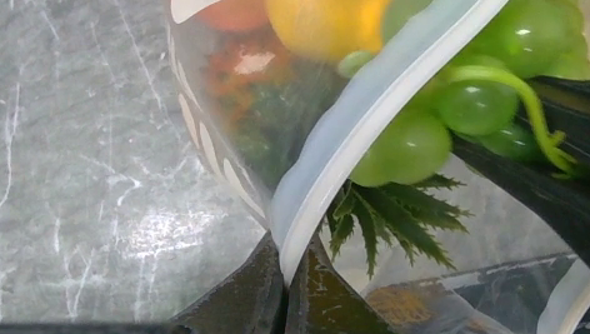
Judging by eye, the spot at pixel (236, 260) is 41 cm from the camera.
The z-distance from the camera to the spot at pixel (126, 294) is 42 cm.
From the viewpoint of this photo, the spot at pixel (459, 110) is 12 cm away.
The spot at pixel (181, 258) appears at a camera distance of 41 cm.
Out of the spot at pixel (333, 275) and the spot at pixel (341, 325), the one further from the camera is the spot at pixel (333, 275).
In camera coordinates, the spot at pixel (131, 33) has a depth of 36 cm.
